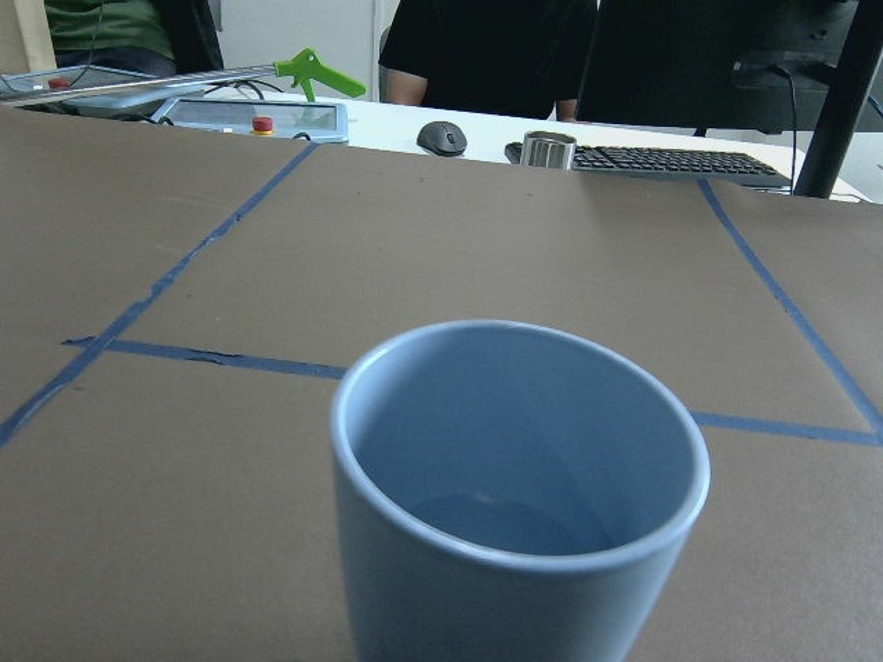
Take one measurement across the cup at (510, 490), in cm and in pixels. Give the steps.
Actual size ≈ 7.1 cm
Opposite edges: (335, 490), (708, 490)
Apparent size = 708 - 335 = 373 px
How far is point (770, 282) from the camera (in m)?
0.465
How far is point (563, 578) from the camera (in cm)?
10.2
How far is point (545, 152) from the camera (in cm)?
68.4
